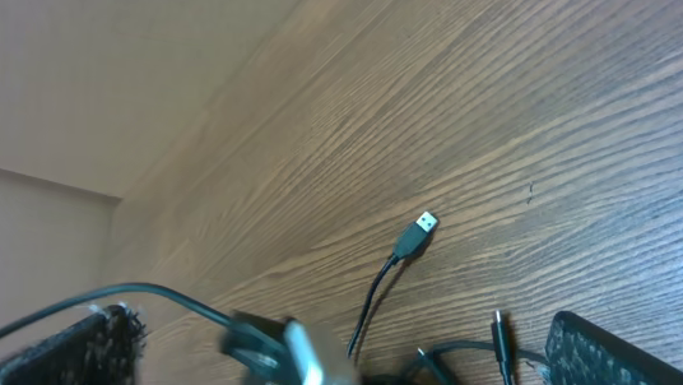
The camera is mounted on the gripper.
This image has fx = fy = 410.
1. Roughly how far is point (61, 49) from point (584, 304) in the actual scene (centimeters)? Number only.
74.9
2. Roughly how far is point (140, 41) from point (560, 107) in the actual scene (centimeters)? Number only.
60.7
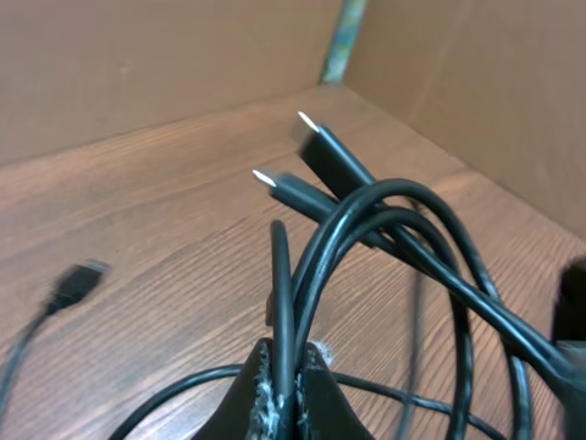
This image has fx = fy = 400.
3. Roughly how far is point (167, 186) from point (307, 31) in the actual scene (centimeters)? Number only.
45.6
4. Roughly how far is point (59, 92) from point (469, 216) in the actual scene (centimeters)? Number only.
67.3
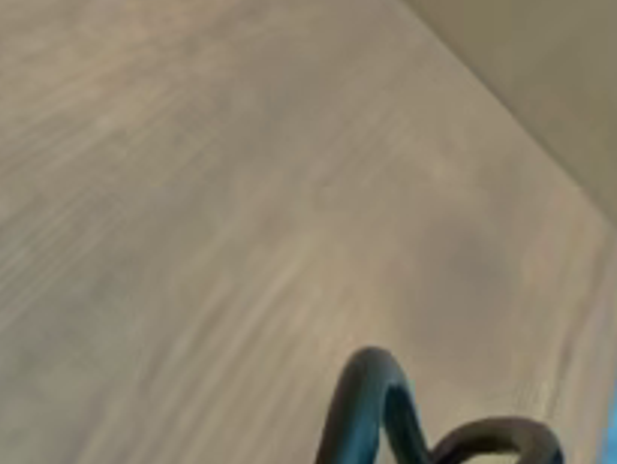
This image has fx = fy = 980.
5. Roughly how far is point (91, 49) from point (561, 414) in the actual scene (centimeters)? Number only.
36.8
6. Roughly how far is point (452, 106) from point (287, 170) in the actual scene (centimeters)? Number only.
22.2
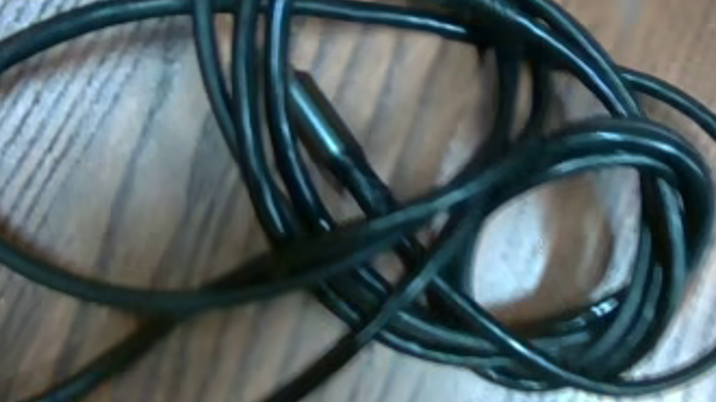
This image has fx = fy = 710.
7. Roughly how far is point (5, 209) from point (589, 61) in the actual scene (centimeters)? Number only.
12.7
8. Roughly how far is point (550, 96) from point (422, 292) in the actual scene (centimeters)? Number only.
5.8
